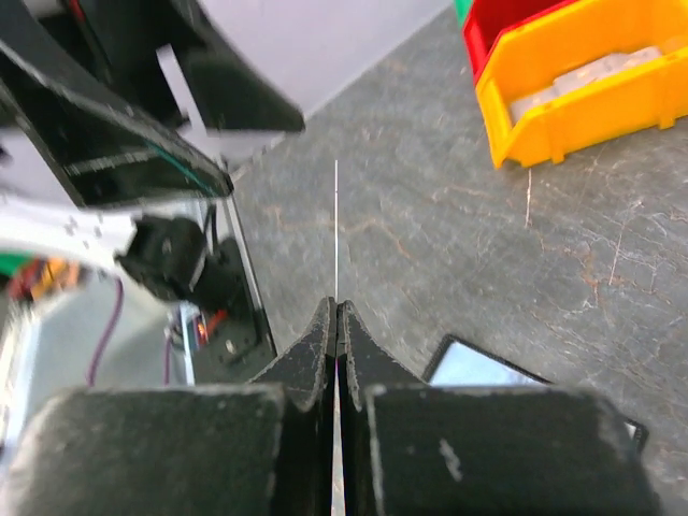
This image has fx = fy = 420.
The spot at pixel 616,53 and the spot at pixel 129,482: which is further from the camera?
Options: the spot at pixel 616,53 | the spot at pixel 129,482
the spot at pixel 616,53
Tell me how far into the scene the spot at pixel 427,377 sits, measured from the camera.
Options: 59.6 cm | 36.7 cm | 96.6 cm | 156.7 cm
36.7 cm
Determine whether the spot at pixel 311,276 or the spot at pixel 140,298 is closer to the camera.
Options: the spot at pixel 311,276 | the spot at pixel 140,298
the spot at pixel 311,276
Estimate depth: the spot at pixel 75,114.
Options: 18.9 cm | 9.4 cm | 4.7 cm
18.9 cm
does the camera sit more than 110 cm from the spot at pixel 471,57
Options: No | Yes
No
